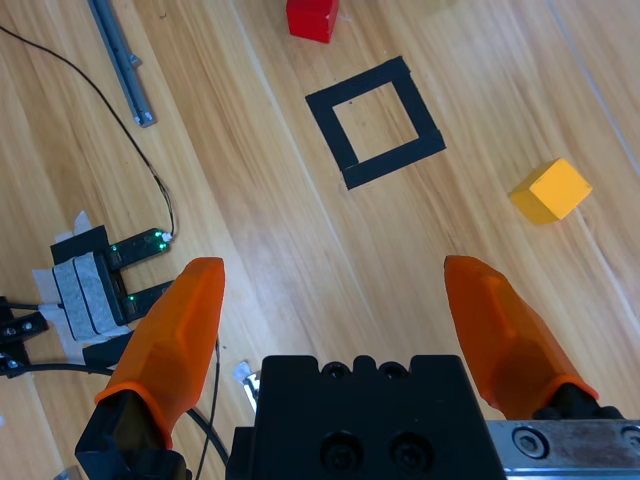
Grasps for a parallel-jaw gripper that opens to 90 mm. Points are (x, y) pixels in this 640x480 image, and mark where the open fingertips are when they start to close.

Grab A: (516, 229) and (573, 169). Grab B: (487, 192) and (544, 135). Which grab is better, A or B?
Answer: A

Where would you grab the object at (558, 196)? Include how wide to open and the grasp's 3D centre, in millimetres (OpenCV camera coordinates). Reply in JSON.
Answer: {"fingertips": [[516, 168], [566, 222]], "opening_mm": 66, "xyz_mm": [204, -49, 357]}

